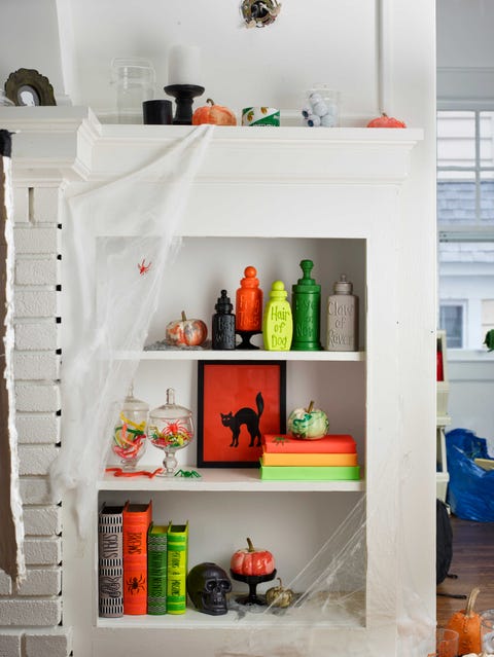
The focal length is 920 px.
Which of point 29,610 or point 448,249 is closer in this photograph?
point 29,610

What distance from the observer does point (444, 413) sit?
15.2 feet

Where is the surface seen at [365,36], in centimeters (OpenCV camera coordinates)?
(35, -85, 268)

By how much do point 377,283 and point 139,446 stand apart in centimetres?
82

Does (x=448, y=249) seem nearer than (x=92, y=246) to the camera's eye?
No

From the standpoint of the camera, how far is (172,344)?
2.62 meters

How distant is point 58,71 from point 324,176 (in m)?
0.78

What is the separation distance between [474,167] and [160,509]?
319 centimetres

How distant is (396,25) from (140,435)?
1.40 meters

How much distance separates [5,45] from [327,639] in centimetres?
186

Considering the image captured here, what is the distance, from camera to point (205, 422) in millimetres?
2768

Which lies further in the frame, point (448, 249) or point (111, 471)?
point (448, 249)

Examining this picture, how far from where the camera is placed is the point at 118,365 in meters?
2.44

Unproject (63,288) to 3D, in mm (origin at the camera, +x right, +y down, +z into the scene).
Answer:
(-496, -108, 2498)

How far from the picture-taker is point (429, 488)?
266 centimetres

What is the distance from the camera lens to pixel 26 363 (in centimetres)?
247

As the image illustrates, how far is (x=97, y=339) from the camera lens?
246 centimetres

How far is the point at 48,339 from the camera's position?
247 centimetres

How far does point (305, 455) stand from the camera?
2588mm

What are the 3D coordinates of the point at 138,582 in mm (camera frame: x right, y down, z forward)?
(-308, 721, 2621)

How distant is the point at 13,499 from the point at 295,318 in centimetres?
172
